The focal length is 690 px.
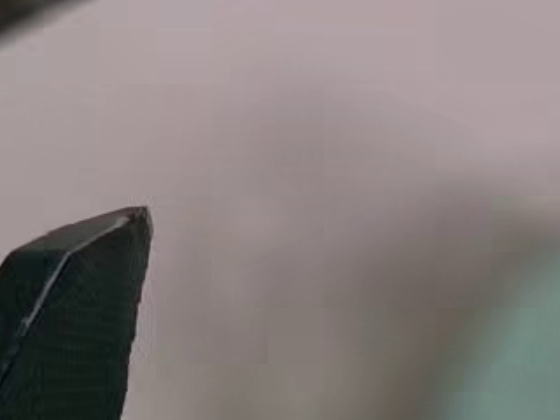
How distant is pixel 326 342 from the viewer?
5.96 inches

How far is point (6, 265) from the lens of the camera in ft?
0.249

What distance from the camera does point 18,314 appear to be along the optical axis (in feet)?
0.224

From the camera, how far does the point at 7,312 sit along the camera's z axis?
0.069 meters

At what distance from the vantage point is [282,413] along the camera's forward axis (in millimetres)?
139
